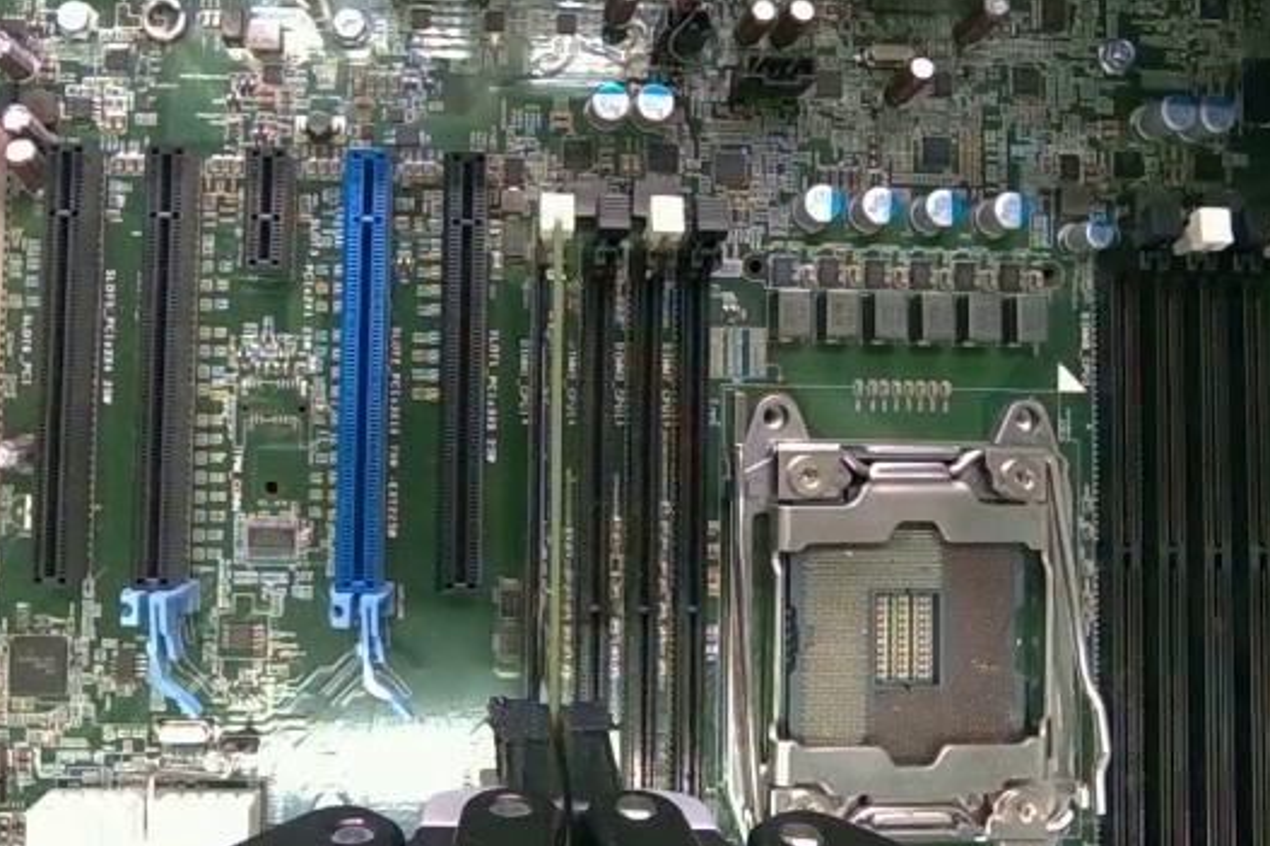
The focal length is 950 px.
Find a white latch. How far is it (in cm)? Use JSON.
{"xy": [557, 215], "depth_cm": 18.8}
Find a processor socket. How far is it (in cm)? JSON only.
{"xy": [907, 632], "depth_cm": 20.3}
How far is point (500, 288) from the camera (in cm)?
20.6
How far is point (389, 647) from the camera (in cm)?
20.1
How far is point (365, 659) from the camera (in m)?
0.188
